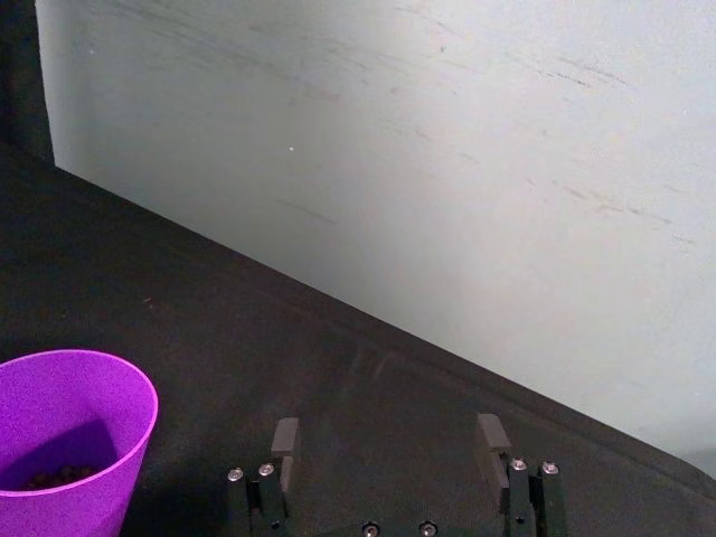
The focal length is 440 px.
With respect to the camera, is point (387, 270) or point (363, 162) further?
point (387, 270)

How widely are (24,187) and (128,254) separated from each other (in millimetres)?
147

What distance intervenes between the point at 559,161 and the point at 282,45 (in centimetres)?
43.0

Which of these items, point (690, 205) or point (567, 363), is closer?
point (690, 205)

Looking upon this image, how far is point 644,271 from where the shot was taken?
603 mm

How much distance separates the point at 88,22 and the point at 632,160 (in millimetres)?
872

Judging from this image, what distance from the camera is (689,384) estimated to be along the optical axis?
64.1 centimetres

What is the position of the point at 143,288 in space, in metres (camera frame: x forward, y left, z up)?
(0.355, 0.173, -0.015)

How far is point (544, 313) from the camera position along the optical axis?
2.198ft

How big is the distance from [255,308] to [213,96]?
1.587 ft

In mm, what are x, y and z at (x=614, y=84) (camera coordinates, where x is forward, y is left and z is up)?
(538, -317, 228)

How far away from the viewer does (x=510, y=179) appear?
0.615 meters

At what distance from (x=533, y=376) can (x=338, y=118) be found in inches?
20.23

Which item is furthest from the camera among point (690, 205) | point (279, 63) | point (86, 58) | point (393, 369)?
point (86, 58)

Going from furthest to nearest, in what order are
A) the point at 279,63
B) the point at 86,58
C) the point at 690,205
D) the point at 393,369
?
the point at 86,58 > the point at 279,63 > the point at 690,205 > the point at 393,369

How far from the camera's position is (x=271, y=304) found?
0.388 meters

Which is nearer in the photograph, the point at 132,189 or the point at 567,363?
the point at 567,363

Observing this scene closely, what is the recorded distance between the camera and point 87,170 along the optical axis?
85.8 centimetres

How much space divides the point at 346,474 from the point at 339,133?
52.1 centimetres

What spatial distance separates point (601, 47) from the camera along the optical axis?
0.529 meters

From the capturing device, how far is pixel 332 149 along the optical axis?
681 mm

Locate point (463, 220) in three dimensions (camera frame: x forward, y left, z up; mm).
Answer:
(656, -158, 72)

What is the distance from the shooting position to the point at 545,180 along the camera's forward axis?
60.2cm
